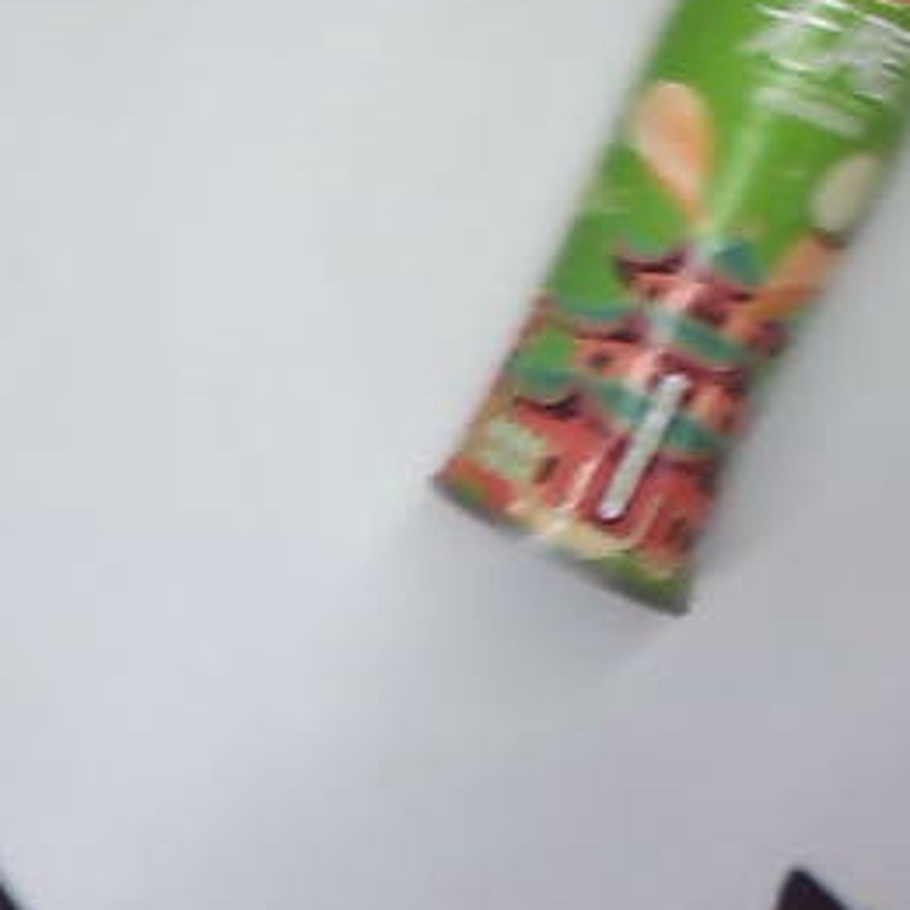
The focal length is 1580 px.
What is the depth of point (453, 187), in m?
0.435
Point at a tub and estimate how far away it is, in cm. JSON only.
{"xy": [757, 148], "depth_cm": 35.0}
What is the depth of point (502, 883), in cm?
40.4
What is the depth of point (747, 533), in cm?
40.0
